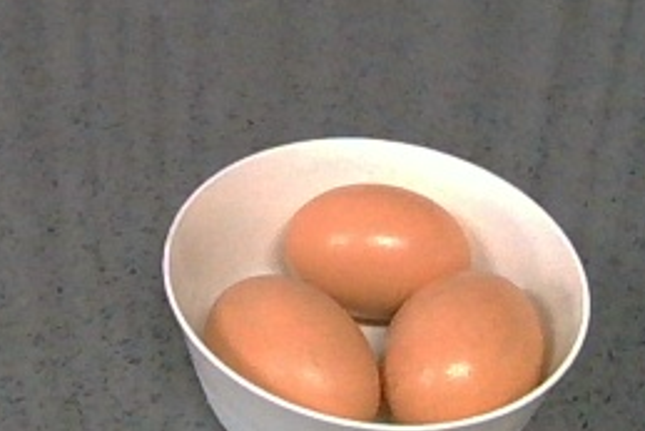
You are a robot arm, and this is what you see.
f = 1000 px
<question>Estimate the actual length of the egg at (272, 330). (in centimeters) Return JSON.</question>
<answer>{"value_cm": 5.0}</answer>
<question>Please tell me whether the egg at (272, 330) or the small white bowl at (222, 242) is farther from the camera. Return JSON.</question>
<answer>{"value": "small white bowl"}</answer>
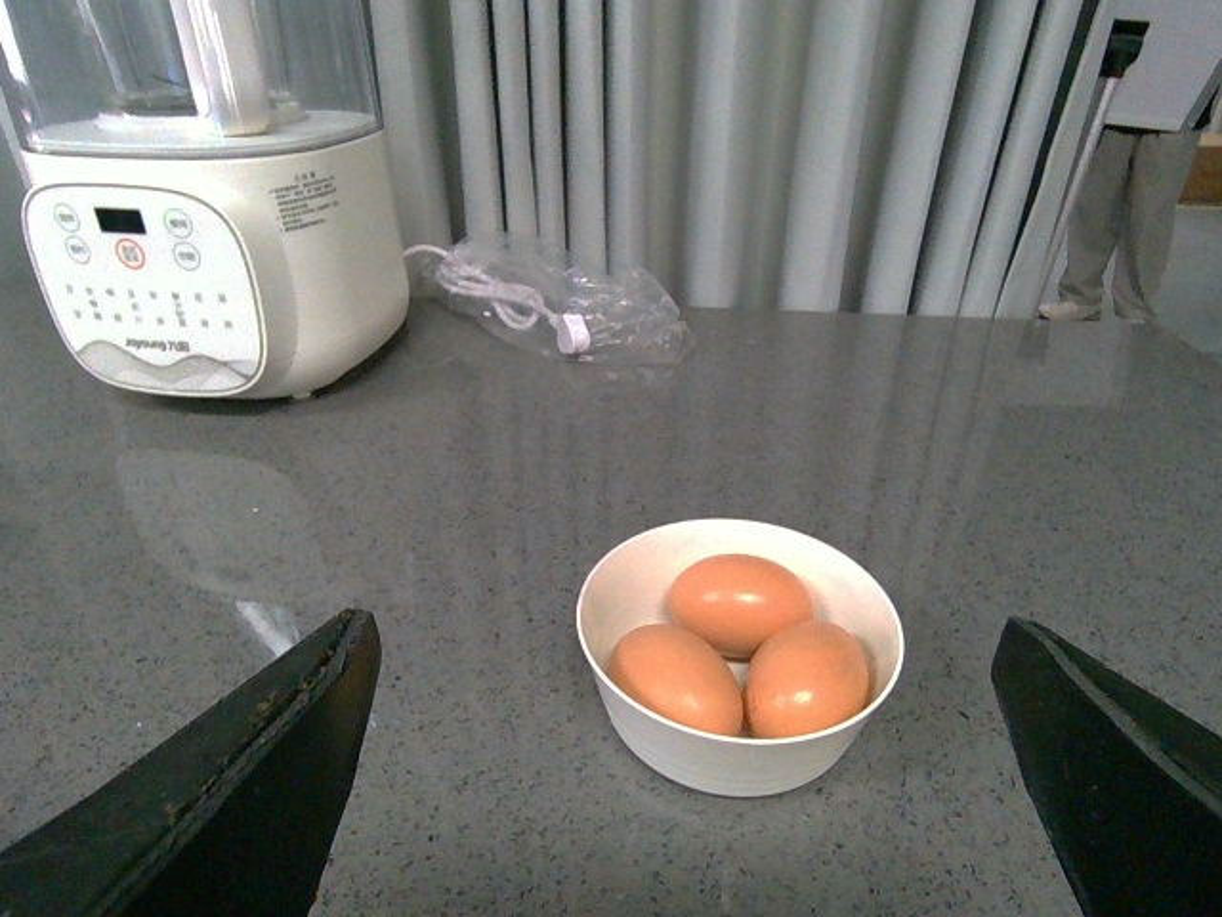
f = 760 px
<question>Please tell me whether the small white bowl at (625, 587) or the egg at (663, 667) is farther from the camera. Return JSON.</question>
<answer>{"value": "small white bowl"}</answer>
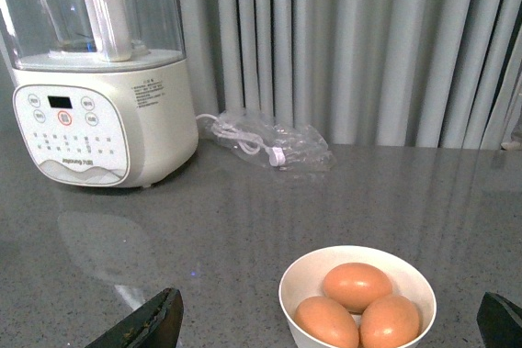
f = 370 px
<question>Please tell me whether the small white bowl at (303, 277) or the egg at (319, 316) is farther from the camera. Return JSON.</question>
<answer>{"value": "small white bowl"}</answer>
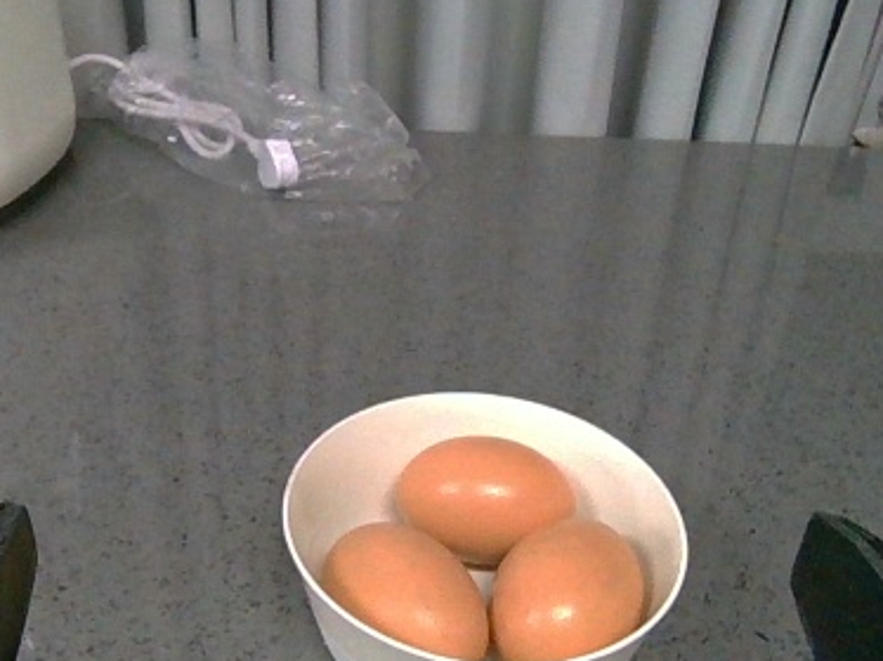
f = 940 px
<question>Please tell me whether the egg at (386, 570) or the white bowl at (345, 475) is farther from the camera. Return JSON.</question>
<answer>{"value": "white bowl"}</answer>
